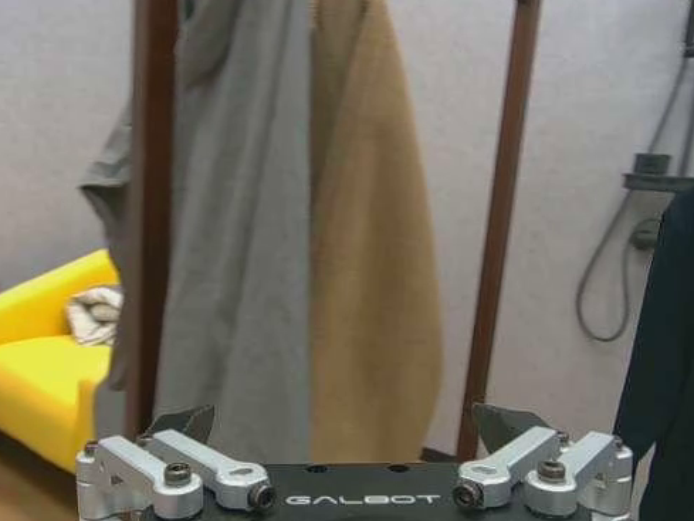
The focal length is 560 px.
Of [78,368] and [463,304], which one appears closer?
[78,368]

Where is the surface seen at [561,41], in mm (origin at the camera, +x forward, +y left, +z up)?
(1834, -675, 690)

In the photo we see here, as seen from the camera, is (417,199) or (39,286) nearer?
(417,199)

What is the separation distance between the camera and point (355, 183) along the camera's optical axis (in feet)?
1.594

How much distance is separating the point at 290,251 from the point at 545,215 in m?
1.606

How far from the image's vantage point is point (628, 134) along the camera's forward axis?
1.749 metres

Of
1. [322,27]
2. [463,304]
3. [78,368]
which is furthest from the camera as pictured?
[463,304]

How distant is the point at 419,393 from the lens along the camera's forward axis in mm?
531

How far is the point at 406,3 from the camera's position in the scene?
2.099 m

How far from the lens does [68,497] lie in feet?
5.117

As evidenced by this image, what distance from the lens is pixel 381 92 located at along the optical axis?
0.492 metres

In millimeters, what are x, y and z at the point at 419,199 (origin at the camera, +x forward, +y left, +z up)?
(513, -65, 55)

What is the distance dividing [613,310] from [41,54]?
7.108 ft

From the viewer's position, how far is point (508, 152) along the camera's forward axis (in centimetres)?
111.0

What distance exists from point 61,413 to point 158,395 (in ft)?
3.451

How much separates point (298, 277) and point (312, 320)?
52 millimetres

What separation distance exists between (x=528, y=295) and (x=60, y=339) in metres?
1.580

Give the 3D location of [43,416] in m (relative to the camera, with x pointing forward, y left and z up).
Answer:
(1.446, 0.822, -0.423)

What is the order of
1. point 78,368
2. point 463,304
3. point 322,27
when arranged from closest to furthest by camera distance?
point 322,27, point 78,368, point 463,304

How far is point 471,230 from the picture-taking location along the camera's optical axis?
2.018 m

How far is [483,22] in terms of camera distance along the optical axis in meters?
1.959

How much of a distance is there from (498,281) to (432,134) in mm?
1046

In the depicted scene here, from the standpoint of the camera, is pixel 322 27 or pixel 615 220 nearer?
pixel 322 27
